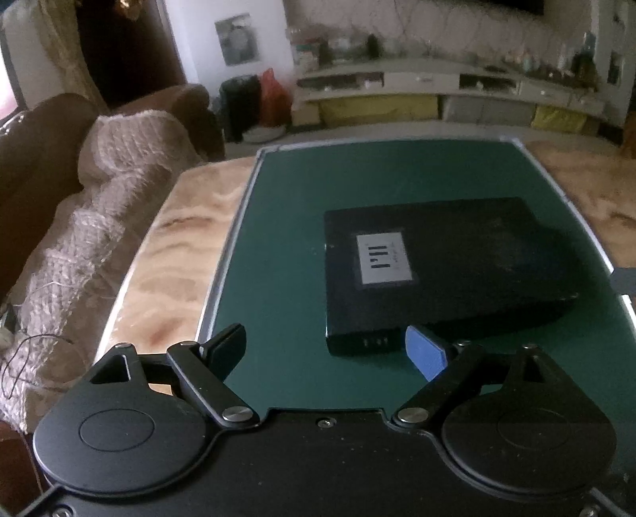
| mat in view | yes |
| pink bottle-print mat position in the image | not in frame |
